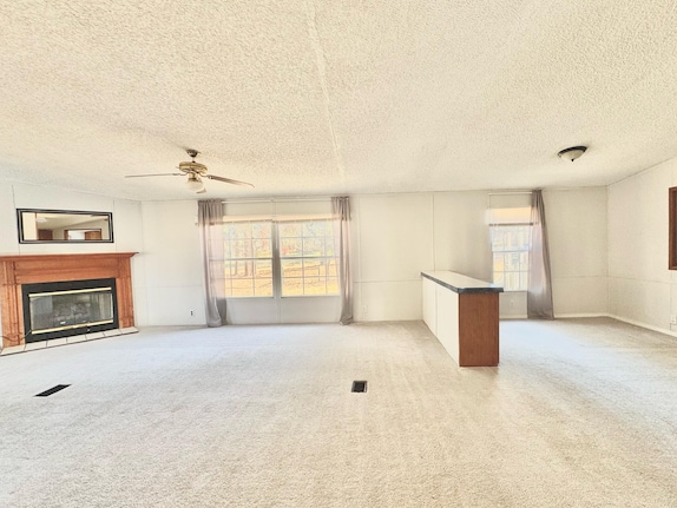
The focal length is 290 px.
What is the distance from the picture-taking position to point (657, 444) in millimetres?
1717

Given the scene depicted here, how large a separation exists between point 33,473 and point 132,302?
420cm

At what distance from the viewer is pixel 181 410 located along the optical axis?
2.40 metres

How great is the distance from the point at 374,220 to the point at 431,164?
5.99ft

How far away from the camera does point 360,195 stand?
17.5 feet

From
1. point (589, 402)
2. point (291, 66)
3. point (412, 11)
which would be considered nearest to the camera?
point (412, 11)

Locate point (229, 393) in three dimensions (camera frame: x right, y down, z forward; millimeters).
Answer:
(-993, 1279, 2678)

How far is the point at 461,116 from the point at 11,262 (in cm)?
608

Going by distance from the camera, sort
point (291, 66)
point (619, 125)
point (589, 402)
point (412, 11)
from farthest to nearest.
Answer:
1. point (619, 125)
2. point (589, 402)
3. point (291, 66)
4. point (412, 11)

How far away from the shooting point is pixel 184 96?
2.07 metres

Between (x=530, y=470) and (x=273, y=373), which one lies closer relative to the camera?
(x=530, y=470)

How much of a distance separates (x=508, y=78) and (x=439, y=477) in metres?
2.52

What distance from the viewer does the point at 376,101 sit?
216cm

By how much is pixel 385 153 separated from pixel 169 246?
454 centimetres

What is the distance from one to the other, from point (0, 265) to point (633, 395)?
24.5ft

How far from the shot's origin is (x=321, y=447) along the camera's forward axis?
1855 mm

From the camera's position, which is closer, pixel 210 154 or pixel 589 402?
pixel 589 402

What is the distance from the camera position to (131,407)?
2493mm

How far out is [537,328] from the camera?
4.42 meters

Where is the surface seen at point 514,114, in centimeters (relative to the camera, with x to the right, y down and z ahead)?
(150, -118, 242)

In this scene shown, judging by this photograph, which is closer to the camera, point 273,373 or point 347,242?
point 273,373

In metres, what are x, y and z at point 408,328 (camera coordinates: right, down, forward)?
(1.17, 1.23, 4.72)

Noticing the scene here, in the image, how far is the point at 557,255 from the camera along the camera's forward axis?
5.08 m
